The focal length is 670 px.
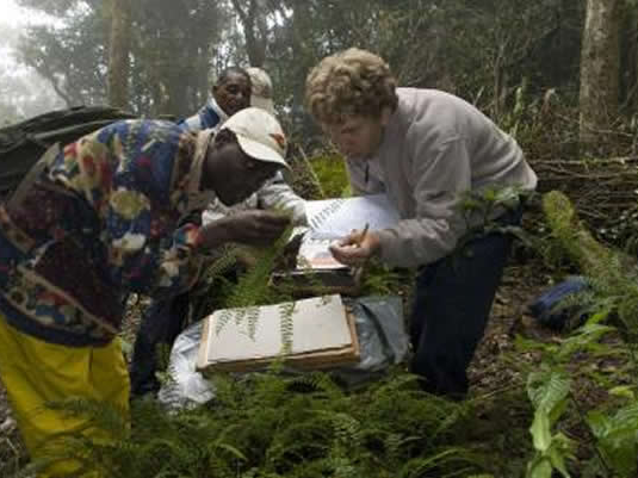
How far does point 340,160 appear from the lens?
6.63 metres

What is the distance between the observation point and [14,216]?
7.63 ft

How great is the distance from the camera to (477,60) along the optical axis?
1276 centimetres

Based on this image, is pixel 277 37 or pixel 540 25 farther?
pixel 277 37

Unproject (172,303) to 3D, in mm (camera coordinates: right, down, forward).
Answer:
(-827, 363, 3774)

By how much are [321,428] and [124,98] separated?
9.86 meters

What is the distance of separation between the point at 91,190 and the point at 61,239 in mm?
239

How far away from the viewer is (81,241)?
239cm

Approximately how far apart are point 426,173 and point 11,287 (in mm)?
1589

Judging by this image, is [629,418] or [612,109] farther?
[612,109]

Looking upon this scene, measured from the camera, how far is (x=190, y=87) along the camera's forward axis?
24.3 meters

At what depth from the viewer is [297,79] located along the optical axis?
1626 cm

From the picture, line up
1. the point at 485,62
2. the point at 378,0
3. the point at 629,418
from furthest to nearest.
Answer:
the point at 378,0 > the point at 485,62 > the point at 629,418

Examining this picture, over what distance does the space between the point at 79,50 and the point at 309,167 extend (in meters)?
22.4

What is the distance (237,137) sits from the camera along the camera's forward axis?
7.41 ft

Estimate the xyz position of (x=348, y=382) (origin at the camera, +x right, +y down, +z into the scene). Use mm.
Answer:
(134, 643, 3020)

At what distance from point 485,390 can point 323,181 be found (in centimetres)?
313

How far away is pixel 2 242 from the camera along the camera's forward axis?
2.38 metres

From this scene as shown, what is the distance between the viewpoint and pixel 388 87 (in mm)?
2636

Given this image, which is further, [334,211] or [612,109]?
[612,109]

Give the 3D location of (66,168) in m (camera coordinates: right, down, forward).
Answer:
(-0.87, -0.24, 2.29)

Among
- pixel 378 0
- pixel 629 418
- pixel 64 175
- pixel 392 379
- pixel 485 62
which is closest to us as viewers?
pixel 629 418

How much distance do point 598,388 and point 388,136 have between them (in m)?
1.54
